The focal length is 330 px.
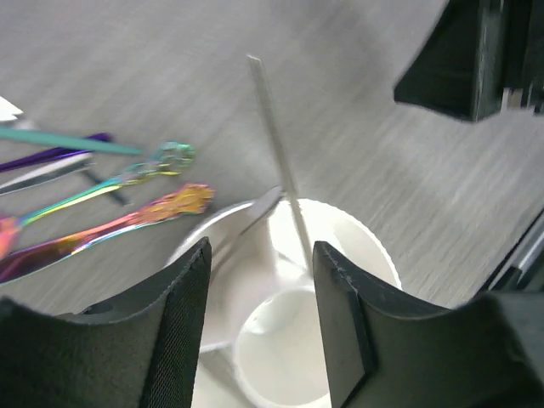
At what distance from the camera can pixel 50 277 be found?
24.6 centimetres

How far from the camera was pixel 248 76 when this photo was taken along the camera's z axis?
273mm

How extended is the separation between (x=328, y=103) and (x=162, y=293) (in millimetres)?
242

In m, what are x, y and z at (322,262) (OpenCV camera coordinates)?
(0.019, 0.021, 0.125)

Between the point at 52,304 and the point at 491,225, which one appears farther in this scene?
the point at 491,225

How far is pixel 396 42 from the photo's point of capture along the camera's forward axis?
300 mm

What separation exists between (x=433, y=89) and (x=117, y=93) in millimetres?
223

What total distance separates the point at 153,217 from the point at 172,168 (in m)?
0.04

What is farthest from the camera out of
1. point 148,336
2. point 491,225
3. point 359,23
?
point 491,225

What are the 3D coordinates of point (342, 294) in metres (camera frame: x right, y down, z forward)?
(0.020, 0.025, 0.095)

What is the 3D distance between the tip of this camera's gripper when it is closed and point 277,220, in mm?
43

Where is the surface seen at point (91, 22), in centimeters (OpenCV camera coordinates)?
(-13.7, -13.8, 24.9)

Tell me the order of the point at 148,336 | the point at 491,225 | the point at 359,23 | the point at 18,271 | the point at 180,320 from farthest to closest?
the point at 491,225
the point at 359,23
the point at 18,271
the point at 180,320
the point at 148,336

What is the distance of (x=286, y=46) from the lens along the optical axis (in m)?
0.28

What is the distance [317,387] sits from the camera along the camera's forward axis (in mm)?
177

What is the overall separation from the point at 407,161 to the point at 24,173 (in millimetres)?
312

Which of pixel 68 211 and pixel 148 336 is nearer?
pixel 148 336

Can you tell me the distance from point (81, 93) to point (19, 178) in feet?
0.25

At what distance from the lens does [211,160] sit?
0.881 ft

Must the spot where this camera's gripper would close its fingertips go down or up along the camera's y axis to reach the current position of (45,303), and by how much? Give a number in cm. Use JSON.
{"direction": "down", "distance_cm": 5.5}

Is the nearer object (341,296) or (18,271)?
(341,296)

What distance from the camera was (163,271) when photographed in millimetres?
106

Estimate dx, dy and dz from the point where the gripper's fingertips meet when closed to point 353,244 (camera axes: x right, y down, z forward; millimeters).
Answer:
(53, 5, 55)

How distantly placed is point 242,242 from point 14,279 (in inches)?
7.03

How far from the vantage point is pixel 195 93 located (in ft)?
0.87

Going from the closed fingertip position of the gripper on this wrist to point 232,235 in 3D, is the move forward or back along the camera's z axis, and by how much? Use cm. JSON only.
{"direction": "forward", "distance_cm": 4.9}

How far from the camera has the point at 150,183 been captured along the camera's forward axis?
0.26 metres
